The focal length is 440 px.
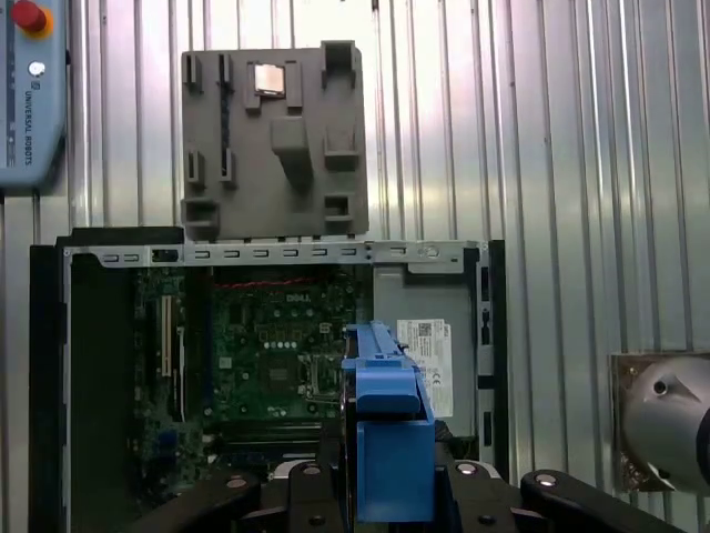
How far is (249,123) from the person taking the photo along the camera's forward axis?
50.2 cm

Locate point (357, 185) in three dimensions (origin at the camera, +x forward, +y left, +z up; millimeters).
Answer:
(508, -6, 98)

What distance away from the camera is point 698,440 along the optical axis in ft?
1.38

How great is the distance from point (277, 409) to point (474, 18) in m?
0.51

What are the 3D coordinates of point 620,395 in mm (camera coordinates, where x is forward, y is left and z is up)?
(508, -313, -145)

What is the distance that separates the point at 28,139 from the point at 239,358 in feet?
1.07

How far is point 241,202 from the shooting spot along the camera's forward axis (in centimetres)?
49.7

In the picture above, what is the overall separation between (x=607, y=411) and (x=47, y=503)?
0.56 meters

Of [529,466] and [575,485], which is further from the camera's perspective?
[529,466]

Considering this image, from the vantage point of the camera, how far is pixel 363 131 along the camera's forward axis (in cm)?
51.1

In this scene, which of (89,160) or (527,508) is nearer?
(527,508)

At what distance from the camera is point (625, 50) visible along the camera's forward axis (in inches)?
20.96

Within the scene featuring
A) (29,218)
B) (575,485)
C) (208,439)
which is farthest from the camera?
(29,218)

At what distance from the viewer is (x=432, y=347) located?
34.9 centimetres

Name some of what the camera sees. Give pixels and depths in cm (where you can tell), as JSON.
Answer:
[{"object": "tray", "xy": [250, 167], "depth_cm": 50.0}, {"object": "red button", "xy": [29, 16]}]

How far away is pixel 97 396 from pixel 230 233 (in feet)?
0.69

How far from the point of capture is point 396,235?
1.688 ft

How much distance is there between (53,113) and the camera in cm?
47.0
